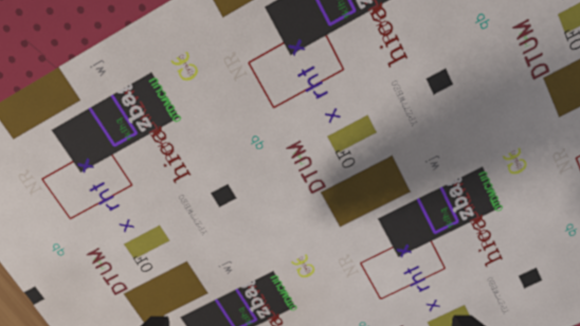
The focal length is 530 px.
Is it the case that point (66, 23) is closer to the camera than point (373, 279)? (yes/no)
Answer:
Yes
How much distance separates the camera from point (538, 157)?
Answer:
Around 0.222 m
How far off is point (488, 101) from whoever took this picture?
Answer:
Around 0.214 m
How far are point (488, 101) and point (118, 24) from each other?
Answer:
Around 0.150 m
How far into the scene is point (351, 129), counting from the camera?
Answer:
Around 0.216 m
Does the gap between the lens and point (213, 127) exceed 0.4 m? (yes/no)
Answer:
No
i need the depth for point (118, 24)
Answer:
Around 0.201 m
